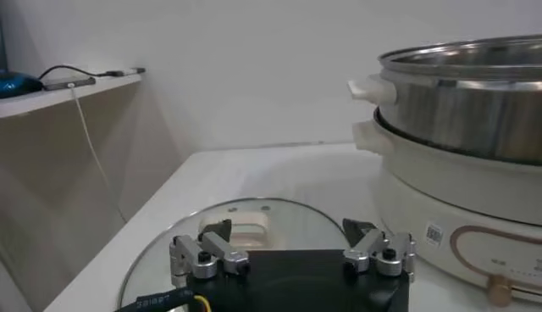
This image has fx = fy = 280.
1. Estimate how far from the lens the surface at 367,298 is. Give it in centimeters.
about 12.8 cm
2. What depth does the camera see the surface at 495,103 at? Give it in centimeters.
about 20.7 cm
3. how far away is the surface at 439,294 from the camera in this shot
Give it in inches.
about 11.1 in
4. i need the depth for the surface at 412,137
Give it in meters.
about 0.275 m
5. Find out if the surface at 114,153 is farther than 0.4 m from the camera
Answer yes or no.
yes
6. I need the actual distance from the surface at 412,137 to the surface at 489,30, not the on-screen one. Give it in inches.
about 18.1 in
